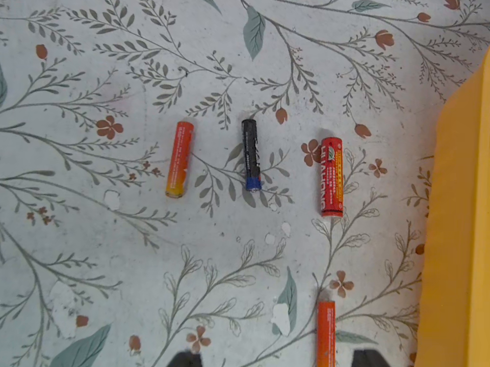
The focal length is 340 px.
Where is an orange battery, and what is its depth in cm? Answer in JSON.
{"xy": [185, 128], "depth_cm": 20.7}
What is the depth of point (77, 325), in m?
0.181
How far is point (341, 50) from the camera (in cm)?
25.0
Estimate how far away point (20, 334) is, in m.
0.176
